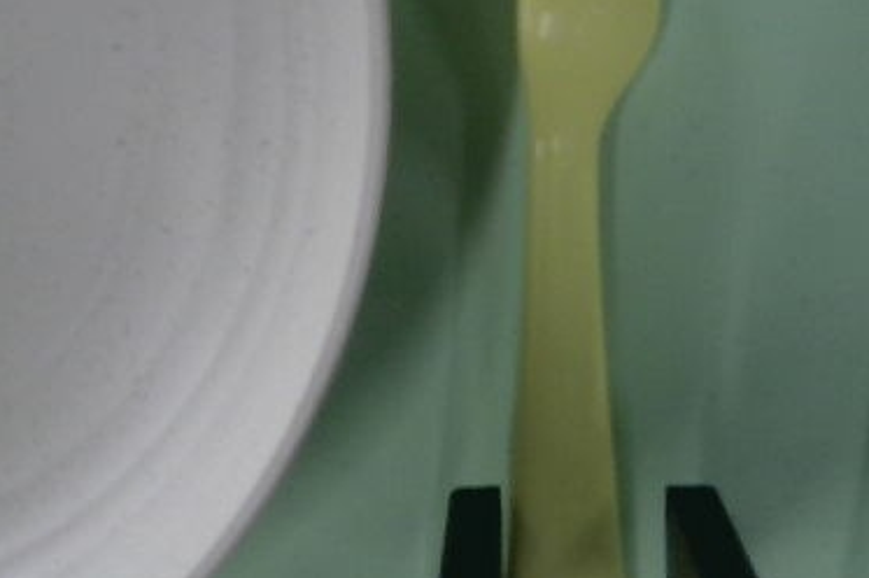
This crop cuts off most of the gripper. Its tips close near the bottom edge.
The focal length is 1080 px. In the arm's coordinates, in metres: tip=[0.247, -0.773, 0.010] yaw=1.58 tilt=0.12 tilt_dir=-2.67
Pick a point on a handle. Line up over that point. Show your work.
Handle: pixel (576, 560)
Where the gripper would land: (584, 553)
Offset right in the image ≈ -0.001 m
Offset up in the image ≈ -0.001 m
Image right, in the arm's axes = (cos(yaw), sin(yaw)) = (cos(1.58), sin(1.58)) = (-0.009, 1.000)
Image up, in the arm's axes = (-sin(yaw), cos(yaw)) = (-1.000, -0.009)
Move = offset right × image right + offset up × image up = -0.001 × (-0.009, 1.000) + (-0.001) × (-1.000, -0.009) = (0.001, -0.001) m
Target = tip + move = (0.247, -0.773) + (0.001, -0.001) = (0.248, -0.774) m
Distance to move = √(0.001² + (-0.001)²) = 0.001 m
Lined up already (within 0.02 m)? 0.001 < 0.02, so yes
